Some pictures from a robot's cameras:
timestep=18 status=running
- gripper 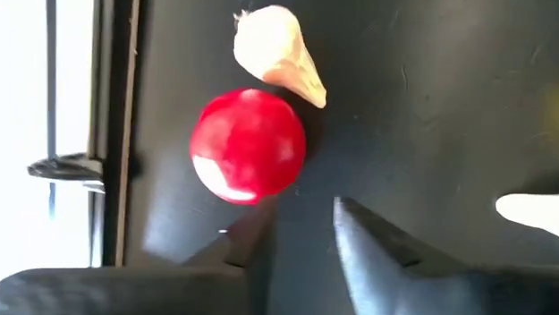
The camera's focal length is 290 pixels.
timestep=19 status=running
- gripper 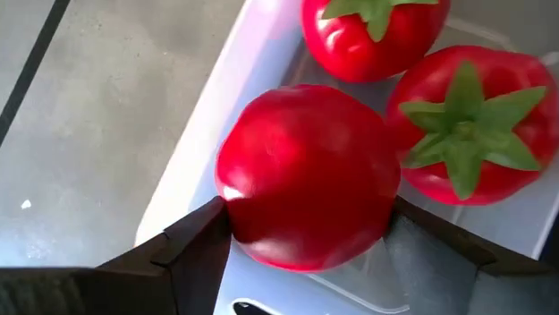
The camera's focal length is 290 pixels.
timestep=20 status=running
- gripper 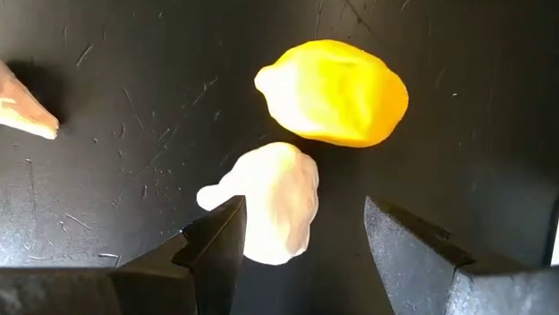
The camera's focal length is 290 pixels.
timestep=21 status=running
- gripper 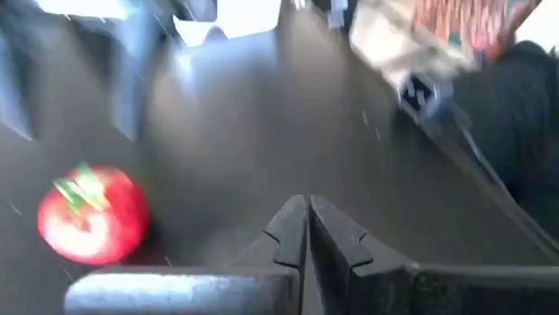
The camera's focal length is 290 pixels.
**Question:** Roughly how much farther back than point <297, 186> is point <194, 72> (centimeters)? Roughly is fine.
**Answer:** 10cm

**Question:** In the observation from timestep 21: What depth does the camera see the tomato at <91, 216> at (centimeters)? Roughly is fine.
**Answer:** 20cm

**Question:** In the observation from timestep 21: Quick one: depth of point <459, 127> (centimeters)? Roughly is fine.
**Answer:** 31cm

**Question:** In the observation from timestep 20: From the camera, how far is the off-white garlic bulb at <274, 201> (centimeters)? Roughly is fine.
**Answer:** 12cm

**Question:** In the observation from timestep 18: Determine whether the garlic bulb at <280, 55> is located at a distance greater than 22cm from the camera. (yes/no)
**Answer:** no

